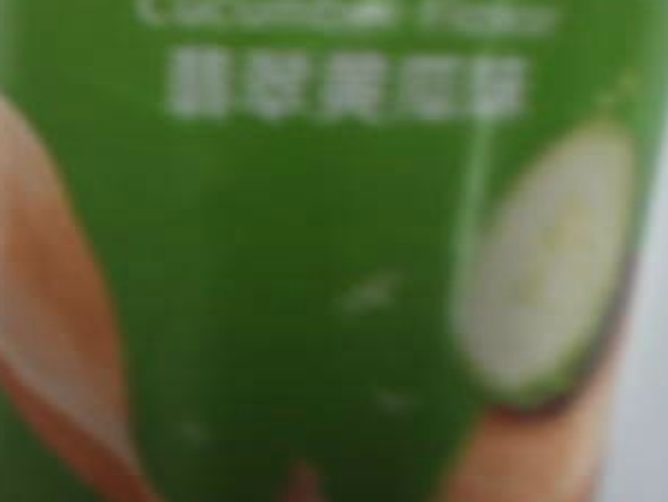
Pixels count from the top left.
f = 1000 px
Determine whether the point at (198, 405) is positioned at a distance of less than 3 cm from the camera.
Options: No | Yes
No
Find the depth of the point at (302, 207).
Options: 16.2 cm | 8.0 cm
8.0 cm
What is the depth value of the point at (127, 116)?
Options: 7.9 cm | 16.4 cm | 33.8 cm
7.9 cm
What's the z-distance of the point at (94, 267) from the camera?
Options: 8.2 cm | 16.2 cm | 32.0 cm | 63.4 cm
8.2 cm
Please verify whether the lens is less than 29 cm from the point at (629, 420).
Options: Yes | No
Yes
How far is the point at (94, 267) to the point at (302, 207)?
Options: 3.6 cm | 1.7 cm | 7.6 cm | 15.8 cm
1.7 cm
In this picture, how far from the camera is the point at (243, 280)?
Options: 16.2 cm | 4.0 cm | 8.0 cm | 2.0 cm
8.0 cm
